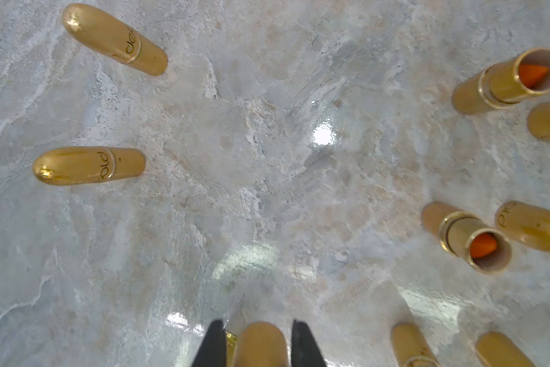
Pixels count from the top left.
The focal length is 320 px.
> I'm curious how wide the gold lipstick tube at column 93, row 26 is.
~1.8 cm.
